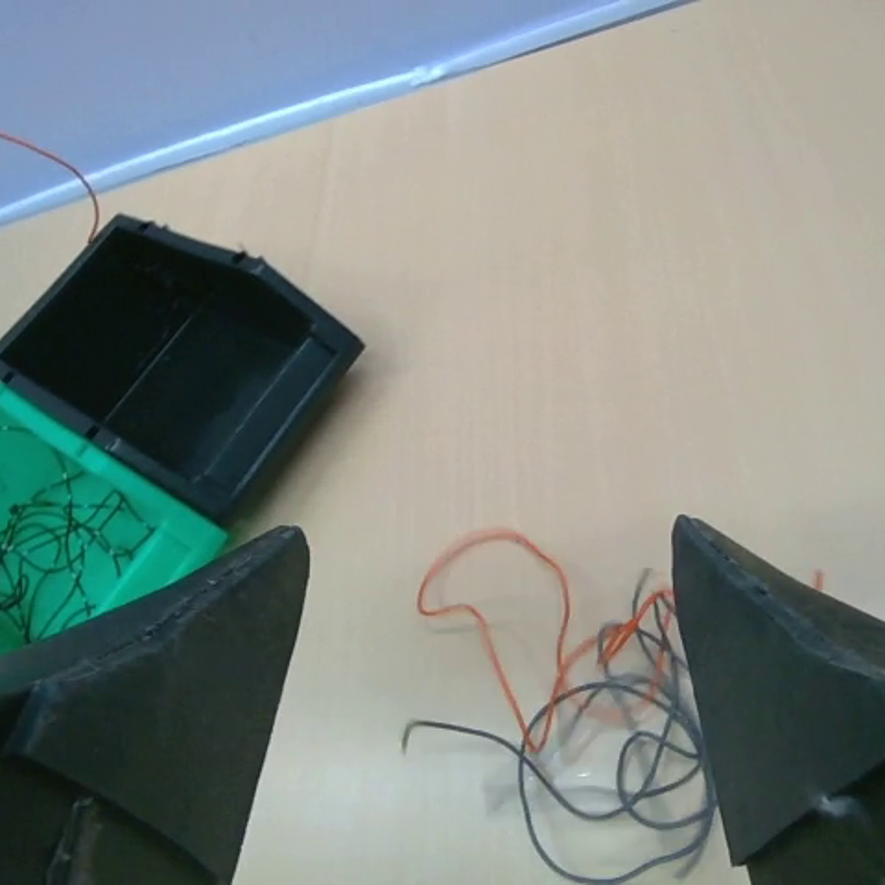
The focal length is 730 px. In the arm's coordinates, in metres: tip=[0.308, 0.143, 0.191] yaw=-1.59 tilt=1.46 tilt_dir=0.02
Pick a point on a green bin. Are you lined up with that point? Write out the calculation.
Green bin: pixel (32, 535)
Going straight down, the gripper lands at: (645, 719)
Error right in the picture ≈ -0.343 m
Error up in the picture ≈ 0.125 m
Picture right, in the arm's axes = (cos(yaw), sin(yaw)) = (cos(-1.59), sin(-1.59)) = (-0.019, -1.000)
Picture up, in the arm's axes = (-sin(yaw), cos(yaw)) = (1.000, -0.019)
Move = error right × picture right + error up × picture up = -0.343 × (-0.019, -1.000) + 0.125 × (1.000, -0.019) = (0.132, 0.341) m
Target = tip + move = (0.308, 0.143) + (0.132, 0.341) = (0.440, 0.484) m
Length of the move = √(0.132² + 0.341²) = 0.366 m
Lined up (within 0.02 m)? 0.366 ≥ 0.02, so no
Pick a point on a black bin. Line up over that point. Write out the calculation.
Black bin: pixel (176, 369)
Going straight down, the gripper lands at: (645, 719)
Error right in the picture ≈ -0.274 m
Error up in the picture ≈ 0.233 m
Picture right, in the arm's axes = (cos(yaw), sin(yaw)) = (cos(-1.59), sin(-1.59)) = (-0.019, -1.000)
Picture up, in the arm's axes = (-sin(yaw), cos(yaw)) = (1.000, -0.019)
Move = error right × picture right + error up × picture up = -0.274 × (-0.019, -1.000) + 0.233 × (1.000, -0.019) = (0.238, 0.270) m
Target = tip + move = (0.308, 0.143) + (0.238, 0.270) = (0.546, 0.413) m
Length of the move = √(0.238² + 0.270²) = 0.360 m
Lined up before the move (within 0.02 m)? 0.360 ≥ 0.02, so no
